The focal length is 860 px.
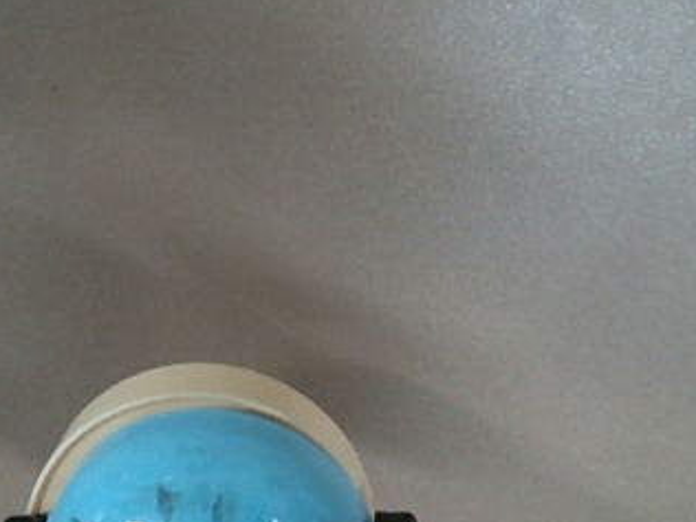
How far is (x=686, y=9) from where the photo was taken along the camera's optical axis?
0.17 metres

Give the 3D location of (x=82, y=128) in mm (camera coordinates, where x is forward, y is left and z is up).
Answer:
(178, 57, 28)

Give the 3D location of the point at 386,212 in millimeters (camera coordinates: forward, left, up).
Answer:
(183, -8, 10)

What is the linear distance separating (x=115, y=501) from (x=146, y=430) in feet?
0.04

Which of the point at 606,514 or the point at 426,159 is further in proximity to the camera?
the point at 606,514

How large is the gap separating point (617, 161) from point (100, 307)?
116 mm

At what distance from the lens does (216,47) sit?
0.567 ft

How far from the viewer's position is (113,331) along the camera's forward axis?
19.2cm

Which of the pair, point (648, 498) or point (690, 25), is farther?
point (648, 498)

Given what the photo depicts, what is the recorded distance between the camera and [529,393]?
0.20 metres

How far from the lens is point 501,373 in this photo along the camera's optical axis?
0.20 meters

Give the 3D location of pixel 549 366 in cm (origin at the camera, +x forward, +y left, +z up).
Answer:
(19.4, -4.4, -2.3)

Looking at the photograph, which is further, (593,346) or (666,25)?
(593,346)

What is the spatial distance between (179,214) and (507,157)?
7.1 centimetres

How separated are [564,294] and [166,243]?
8.7 centimetres

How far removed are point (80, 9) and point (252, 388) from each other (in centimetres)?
8.7

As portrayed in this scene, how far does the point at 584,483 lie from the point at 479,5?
4.36 inches

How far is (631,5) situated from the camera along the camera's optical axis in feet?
0.56

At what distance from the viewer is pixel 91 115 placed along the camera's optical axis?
0.18 metres

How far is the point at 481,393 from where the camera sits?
7.73 inches

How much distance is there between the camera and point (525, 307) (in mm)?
190
